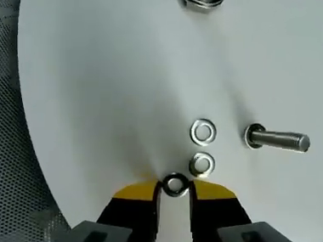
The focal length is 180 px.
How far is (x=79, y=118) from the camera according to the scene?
0.412ft

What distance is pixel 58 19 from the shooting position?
0.13 m

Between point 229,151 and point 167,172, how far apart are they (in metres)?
0.05

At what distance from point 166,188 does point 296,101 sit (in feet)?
0.43

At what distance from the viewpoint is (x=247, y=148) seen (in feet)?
0.41

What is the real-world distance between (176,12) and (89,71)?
0.276 feet

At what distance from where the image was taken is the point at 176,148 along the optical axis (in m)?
0.13

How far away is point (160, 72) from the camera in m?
0.13

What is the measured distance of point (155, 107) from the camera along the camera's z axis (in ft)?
0.41

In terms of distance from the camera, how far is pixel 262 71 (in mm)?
126

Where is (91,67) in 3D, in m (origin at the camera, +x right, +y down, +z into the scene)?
(-0.054, -0.040, 0.126)

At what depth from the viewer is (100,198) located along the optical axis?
12.5 centimetres

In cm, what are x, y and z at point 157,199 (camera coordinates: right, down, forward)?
(-0.2, 4.2, 9.1)

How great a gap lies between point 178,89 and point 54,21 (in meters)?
0.13

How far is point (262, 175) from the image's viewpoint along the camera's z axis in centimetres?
12.6

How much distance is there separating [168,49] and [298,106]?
12.3cm

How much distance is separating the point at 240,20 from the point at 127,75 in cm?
10.6

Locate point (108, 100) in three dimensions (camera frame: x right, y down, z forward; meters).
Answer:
(-0.038, -0.014, 0.126)
